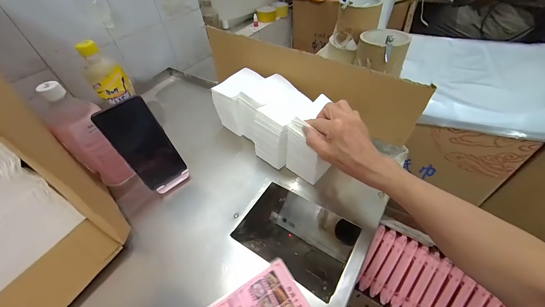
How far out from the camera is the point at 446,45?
24.88 inches

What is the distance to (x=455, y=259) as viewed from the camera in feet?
0.91

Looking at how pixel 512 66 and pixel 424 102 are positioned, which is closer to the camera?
pixel 424 102

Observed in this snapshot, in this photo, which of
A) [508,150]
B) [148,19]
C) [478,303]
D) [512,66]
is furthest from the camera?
[148,19]

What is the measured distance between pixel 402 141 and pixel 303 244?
29.1 cm

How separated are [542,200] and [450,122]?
9.73 inches

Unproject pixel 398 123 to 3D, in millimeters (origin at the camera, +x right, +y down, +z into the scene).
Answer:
(227, -54, 411)

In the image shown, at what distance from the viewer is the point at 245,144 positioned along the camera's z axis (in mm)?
529

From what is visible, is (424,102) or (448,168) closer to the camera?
(424,102)

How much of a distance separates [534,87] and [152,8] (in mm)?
906

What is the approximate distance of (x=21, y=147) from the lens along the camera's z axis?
229 millimetres

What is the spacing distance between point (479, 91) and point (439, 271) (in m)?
0.38

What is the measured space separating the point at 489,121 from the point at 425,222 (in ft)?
0.92

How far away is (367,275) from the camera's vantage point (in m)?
0.40

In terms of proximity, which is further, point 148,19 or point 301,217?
point 148,19

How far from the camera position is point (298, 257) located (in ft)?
1.42

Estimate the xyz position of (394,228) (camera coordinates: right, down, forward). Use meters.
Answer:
(0.208, 0.127, 0.389)

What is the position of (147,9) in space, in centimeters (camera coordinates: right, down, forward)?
(-33.8, -39.0, 62.2)

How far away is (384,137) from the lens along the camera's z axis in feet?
1.46

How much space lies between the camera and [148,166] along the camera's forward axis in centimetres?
41.0

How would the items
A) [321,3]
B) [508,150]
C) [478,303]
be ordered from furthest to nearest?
1. [321,3]
2. [508,150]
3. [478,303]

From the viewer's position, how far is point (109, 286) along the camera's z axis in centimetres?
57.1

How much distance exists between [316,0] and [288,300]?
1.14 metres
